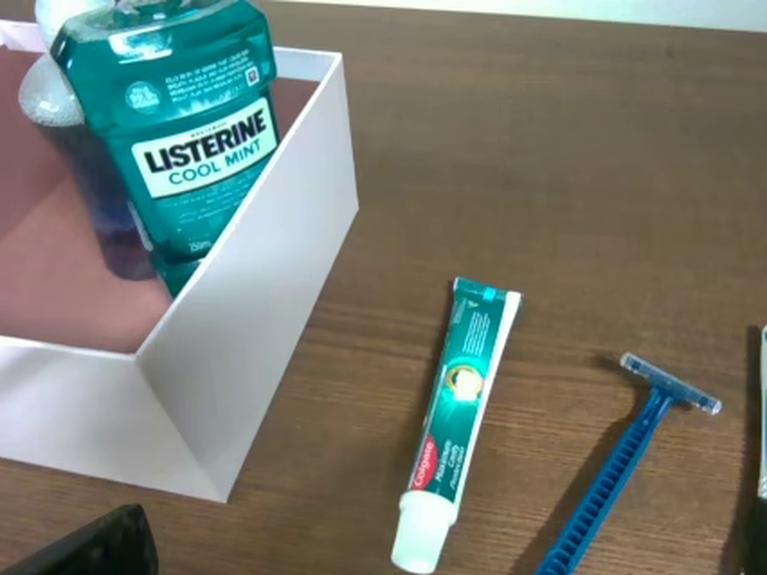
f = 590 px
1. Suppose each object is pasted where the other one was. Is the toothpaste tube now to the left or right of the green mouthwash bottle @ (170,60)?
Left
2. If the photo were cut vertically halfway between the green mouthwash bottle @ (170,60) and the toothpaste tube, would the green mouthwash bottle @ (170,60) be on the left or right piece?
Left
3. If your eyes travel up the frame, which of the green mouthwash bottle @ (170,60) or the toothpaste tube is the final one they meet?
The green mouthwash bottle
